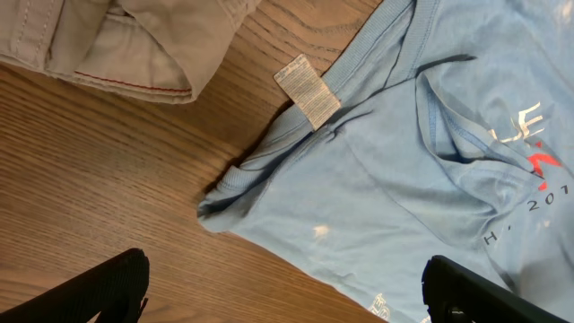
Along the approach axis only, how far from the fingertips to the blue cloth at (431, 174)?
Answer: Roughly 15.2 cm
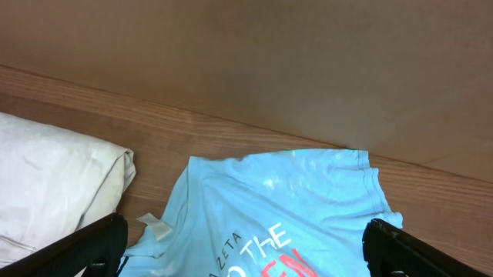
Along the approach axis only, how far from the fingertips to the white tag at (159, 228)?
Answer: Roughly 20.5 cm
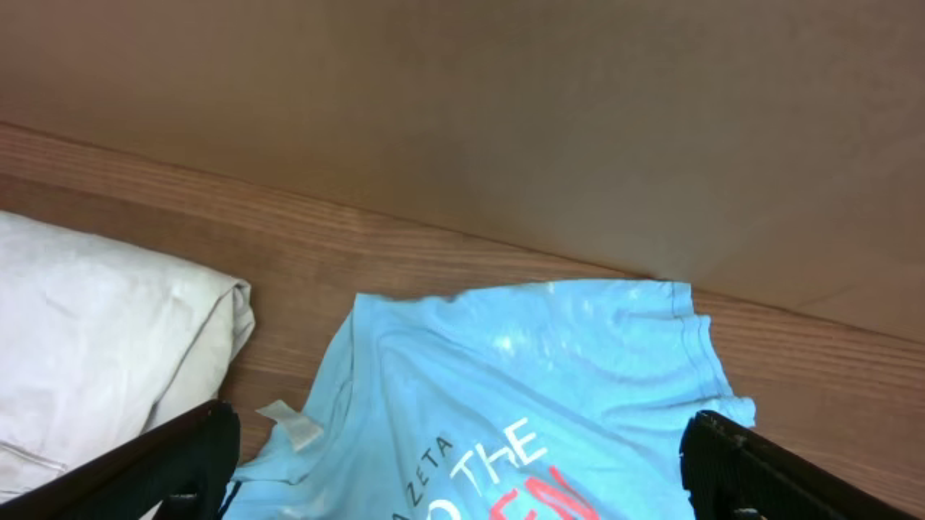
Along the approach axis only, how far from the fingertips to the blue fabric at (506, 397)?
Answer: Roughly 24.2 cm
